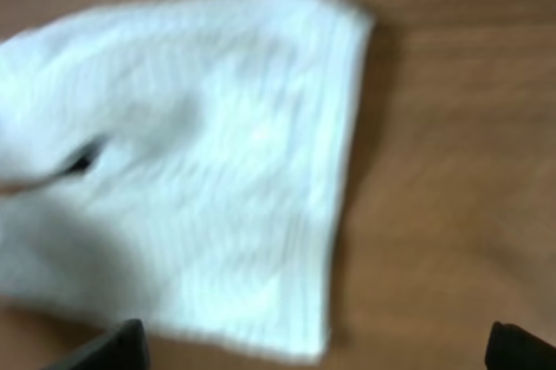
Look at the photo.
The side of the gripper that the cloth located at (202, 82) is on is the left.
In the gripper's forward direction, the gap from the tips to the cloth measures 14.3 centimeters.
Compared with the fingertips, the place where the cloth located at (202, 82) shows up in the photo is higher.
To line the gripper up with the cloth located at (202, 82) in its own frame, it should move 6.8 centimeters left and 4.2 centimeters up.
